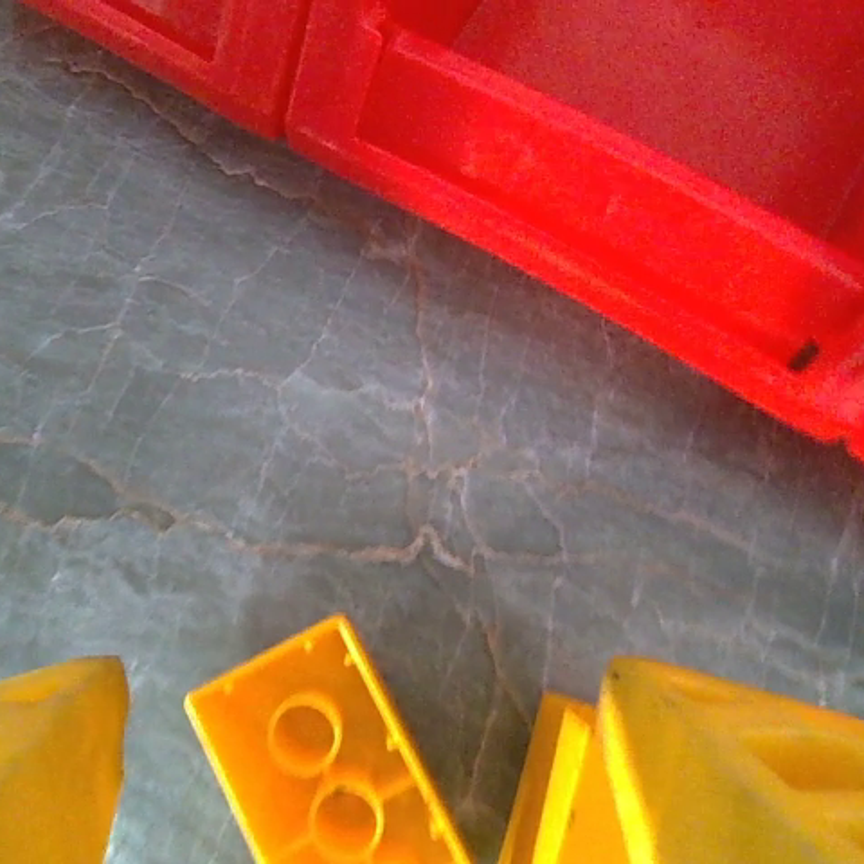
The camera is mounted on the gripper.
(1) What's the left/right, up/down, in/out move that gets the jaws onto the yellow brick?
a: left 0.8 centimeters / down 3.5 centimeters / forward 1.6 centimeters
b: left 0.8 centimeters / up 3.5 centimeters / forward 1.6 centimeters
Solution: a
